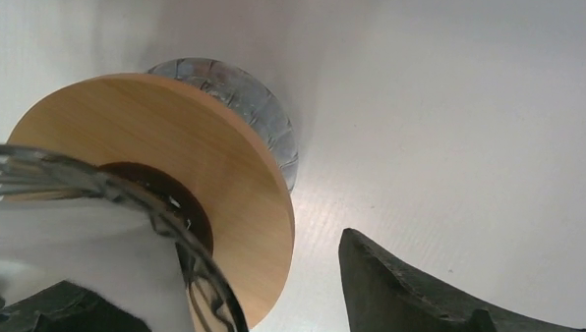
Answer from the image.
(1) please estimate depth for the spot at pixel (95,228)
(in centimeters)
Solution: The spot at pixel (95,228) is at a depth of 9.3 centimeters.
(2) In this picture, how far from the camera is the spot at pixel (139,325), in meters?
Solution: Measured from the camera, the spot at pixel (139,325) is 0.107 meters away.
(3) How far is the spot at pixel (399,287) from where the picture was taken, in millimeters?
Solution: The camera sees the spot at pixel (399,287) at a depth of 93 millimeters.
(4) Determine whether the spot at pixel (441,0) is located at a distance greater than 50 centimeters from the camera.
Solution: no
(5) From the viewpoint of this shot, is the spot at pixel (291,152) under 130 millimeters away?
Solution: no
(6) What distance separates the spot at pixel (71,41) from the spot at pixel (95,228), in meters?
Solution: Straight-line distance, the spot at pixel (71,41) to the spot at pixel (95,228): 0.193 meters.
